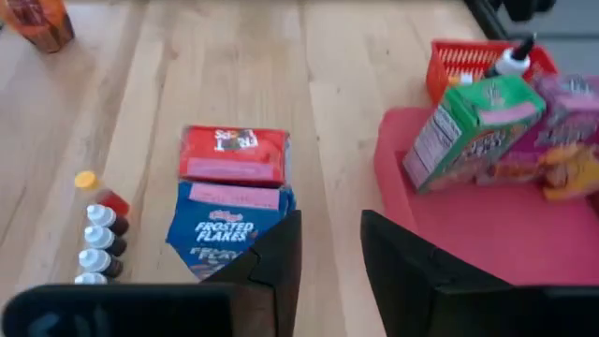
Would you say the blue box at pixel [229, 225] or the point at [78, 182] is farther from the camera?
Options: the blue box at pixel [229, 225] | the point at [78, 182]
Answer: the point at [78, 182]
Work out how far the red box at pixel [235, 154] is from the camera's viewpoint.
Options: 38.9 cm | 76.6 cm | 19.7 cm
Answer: 19.7 cm
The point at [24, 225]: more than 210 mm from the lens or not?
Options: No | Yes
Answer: Yes
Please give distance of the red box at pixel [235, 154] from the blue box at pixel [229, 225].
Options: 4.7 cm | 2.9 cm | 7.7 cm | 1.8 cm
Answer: 4.7 cm
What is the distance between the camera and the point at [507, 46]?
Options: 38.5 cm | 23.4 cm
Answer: 38.5 cm
